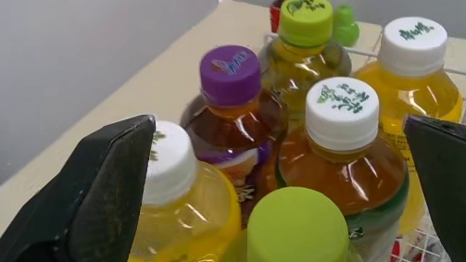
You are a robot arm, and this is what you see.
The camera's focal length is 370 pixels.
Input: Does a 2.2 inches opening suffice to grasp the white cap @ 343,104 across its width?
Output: Yes
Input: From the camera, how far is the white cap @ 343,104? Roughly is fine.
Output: In this image, the depth of the white cap @ 343,104 is roughly 6 inches.
